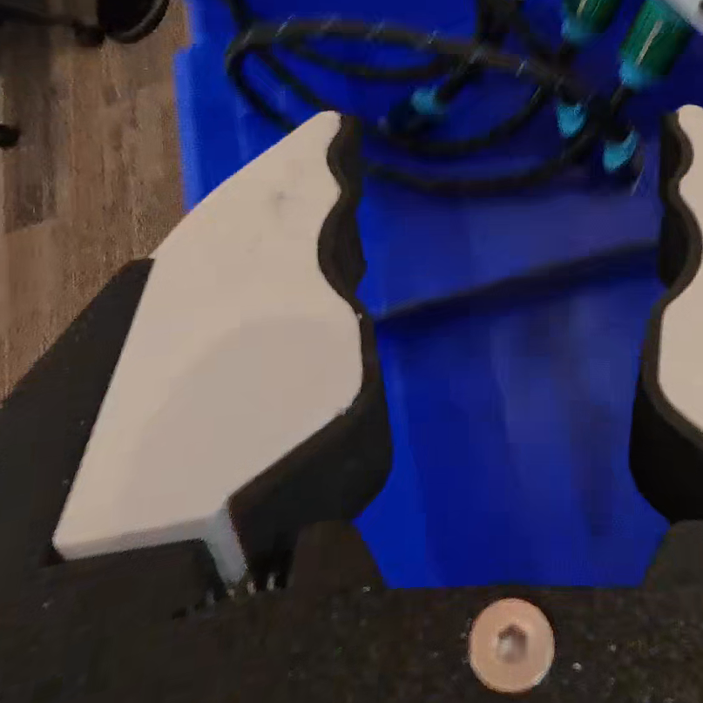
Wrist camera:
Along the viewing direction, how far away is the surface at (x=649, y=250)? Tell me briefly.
The camera is 10.2 in from the surface at (x=649, y=250).

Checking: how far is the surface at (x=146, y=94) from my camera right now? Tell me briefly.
Depth: 76.9 in.

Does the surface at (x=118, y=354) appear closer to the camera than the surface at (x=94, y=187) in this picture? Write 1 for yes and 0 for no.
1

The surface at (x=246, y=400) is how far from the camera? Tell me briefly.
3.2 in from the camera.

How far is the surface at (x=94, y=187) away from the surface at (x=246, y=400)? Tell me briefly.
Just about 83.9 in.

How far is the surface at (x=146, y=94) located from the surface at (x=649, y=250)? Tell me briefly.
I get 76.4 in.

